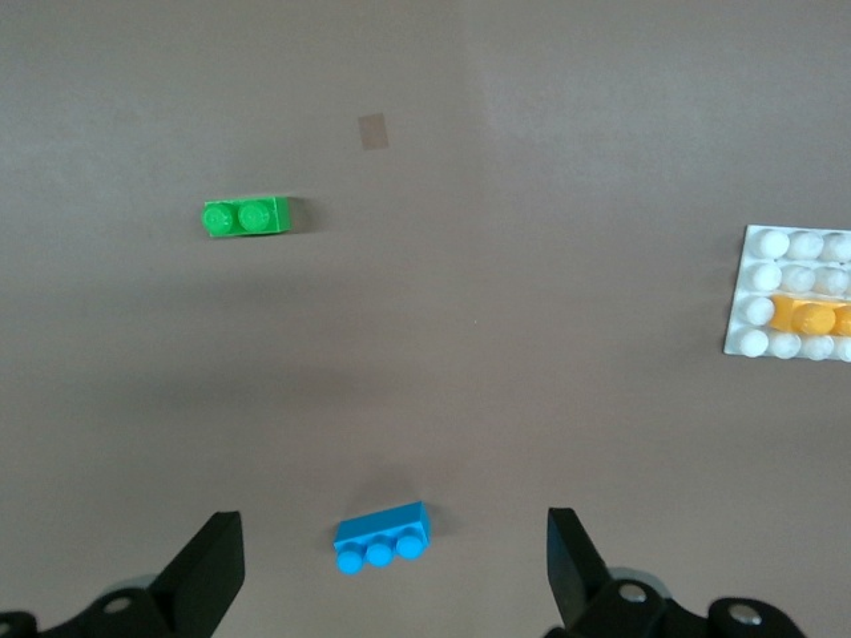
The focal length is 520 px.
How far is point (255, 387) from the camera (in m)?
0.526
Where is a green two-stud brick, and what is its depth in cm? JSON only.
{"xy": [263, 215], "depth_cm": 43.3}
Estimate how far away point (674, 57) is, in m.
0.450
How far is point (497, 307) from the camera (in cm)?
50.4
